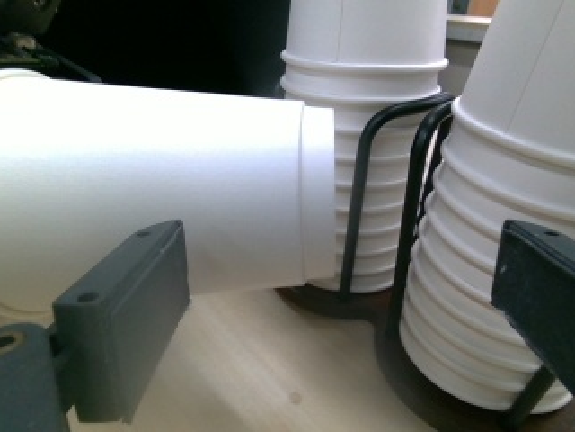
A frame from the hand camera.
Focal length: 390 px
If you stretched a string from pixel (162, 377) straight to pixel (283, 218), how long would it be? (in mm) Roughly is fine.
132

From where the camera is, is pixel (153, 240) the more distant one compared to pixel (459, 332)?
no

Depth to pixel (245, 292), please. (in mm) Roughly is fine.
254

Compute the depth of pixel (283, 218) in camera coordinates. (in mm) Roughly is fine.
114

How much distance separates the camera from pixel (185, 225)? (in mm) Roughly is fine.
114

